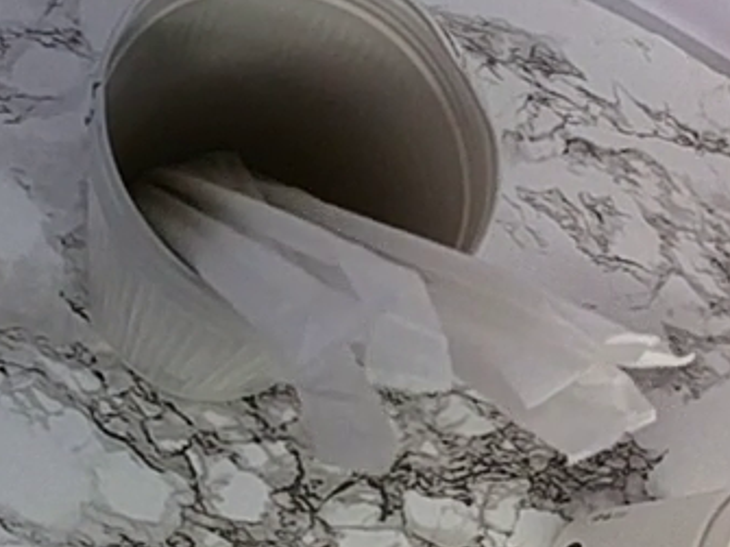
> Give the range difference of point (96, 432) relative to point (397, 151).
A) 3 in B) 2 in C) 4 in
B)
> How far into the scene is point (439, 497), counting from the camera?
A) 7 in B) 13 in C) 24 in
B)
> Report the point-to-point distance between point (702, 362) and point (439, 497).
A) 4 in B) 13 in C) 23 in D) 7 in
D)
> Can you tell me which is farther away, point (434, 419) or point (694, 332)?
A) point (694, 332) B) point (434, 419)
A)
